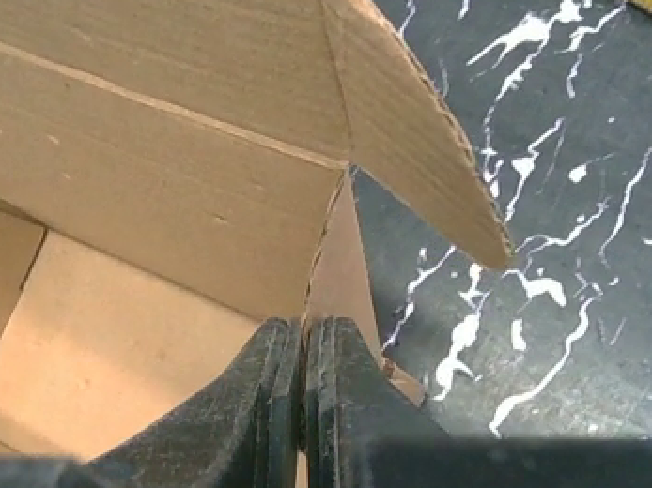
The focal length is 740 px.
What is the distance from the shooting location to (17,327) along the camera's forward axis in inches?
12.15

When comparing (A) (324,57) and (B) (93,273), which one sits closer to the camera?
(A) (324,57)

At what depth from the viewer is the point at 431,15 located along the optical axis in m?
0.316

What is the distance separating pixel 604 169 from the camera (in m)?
0.284

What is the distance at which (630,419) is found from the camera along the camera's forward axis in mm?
260

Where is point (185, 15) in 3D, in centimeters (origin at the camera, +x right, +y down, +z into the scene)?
(-2.5, -4.0, 13.1)

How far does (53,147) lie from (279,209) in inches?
2.99

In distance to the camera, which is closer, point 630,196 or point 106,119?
point 106,119

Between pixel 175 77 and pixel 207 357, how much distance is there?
0.522 ft

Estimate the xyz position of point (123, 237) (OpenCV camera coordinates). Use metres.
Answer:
(-0.069, -0.002, 0.253)

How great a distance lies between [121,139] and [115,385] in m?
0.141

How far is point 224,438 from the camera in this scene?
0.275 feet

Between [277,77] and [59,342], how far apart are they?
20.9 cm

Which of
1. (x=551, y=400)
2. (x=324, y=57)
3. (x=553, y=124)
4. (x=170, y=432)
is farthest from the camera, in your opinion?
(x=553, y=124)

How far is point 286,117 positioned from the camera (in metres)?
0.143

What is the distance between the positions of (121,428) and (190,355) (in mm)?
40

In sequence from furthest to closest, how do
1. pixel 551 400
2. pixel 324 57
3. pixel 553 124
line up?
pixel 553 124, pixel 551 400, pixel 324 57

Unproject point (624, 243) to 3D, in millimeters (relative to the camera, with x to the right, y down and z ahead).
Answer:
(113, 0, 276)

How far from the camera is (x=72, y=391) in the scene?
29.9 centimetres

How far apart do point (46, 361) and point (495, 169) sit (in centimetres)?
19.8

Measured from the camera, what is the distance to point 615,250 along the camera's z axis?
0.276 meters

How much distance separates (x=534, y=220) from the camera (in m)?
0.285

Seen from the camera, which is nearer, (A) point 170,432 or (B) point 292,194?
(A) point 170,432
